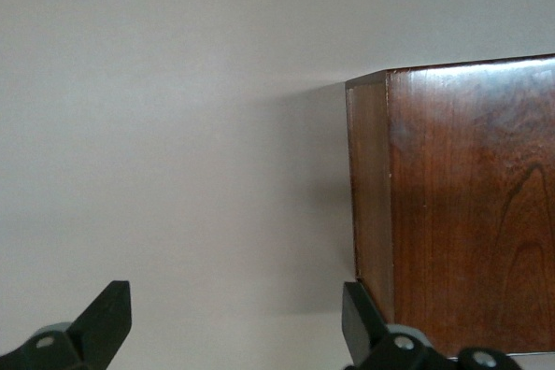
[request] If you want to line up with the block, is it a left or a right move?
[reply] right
[request] Given the gripper's current pointing direction, how far ahead of the fingertips is the block, in cm?
[reply] 23.1
